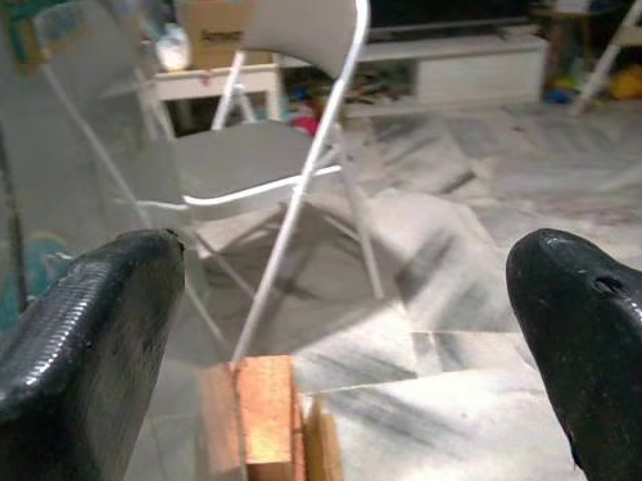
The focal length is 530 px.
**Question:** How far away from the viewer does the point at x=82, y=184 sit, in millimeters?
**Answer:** Roughly 276 millimeters.

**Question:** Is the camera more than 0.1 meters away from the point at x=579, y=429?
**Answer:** No.

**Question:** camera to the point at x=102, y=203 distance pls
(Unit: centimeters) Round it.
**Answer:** Roughly 30 centimeters.

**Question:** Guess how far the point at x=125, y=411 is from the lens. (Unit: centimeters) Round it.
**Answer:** Roughly 7 centimeters.

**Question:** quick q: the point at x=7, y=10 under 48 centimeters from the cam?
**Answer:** Yes.

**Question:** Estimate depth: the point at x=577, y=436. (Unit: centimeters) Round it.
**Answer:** Roughly 8 centimeters.

